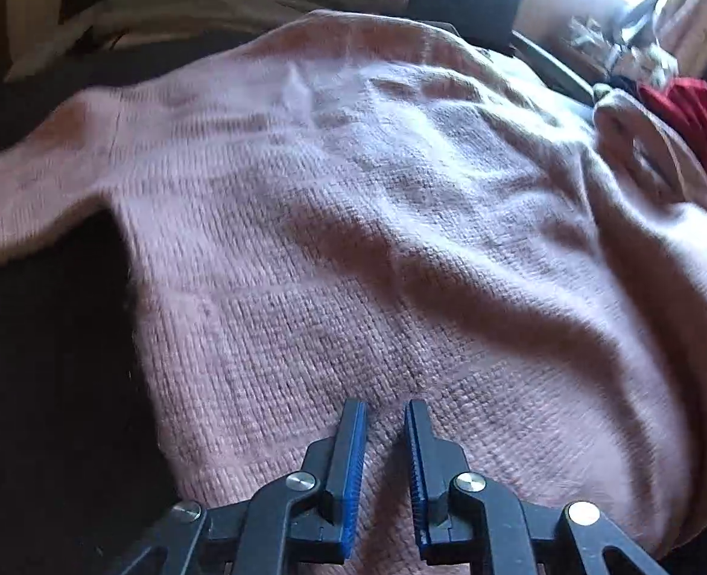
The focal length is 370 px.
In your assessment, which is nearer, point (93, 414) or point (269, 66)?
point (93, 414)

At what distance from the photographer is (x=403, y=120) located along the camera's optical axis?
8.79 inches

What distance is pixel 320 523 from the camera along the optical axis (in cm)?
6.6

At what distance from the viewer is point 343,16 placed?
274mm

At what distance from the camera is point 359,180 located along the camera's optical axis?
17.6cm

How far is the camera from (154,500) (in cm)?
10.5

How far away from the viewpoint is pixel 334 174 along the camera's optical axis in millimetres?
176

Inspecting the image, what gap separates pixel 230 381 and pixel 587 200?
9.46 inches

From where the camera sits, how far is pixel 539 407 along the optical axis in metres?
0.13

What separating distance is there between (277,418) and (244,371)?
0.74 inches

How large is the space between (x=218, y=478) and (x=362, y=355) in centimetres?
6.4

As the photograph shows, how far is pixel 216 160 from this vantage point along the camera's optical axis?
0.572ft

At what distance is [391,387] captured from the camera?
0.12m

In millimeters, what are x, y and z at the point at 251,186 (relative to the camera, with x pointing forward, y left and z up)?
(166, 48, 47)

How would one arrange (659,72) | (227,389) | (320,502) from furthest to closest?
(659,72) > (227,389) > (320,502)

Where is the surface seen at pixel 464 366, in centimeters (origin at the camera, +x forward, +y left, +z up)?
(13.1, -4.1, -2.9)

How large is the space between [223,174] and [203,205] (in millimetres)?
23

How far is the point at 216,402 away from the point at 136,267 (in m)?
0.06

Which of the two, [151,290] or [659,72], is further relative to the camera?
[659,72]

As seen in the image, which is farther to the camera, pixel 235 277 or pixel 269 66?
pixel 269 66

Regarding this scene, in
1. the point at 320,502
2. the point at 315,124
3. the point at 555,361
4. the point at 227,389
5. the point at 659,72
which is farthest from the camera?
the point at 659,72

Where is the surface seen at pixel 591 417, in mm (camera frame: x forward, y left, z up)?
(126, -99, -54)

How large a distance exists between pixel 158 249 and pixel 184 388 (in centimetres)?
5.8
